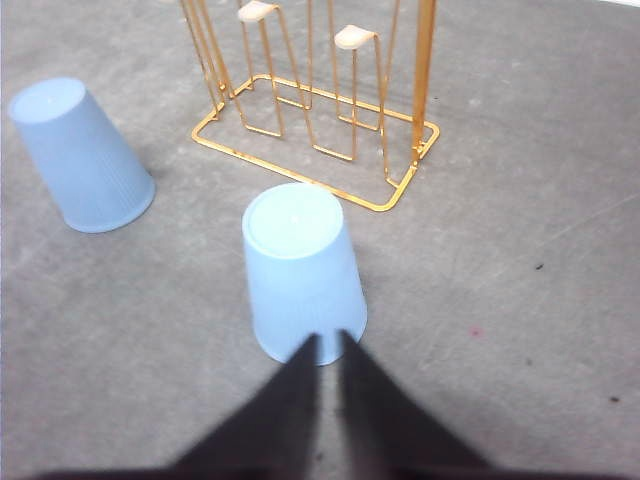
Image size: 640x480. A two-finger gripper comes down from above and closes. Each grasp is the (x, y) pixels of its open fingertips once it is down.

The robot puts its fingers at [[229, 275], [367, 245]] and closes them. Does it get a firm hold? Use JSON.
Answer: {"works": true}

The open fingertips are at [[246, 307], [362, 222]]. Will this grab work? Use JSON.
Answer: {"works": true}

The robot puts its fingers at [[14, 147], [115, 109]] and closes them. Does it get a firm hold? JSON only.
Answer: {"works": true}

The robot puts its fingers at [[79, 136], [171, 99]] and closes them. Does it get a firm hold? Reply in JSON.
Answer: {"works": false, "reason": "finger_hits_object"}

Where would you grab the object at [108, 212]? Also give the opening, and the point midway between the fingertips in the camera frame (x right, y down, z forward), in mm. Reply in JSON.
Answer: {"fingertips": [[15, 159], [120, 112]], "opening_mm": 83, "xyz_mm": [-198, -80, 349]}

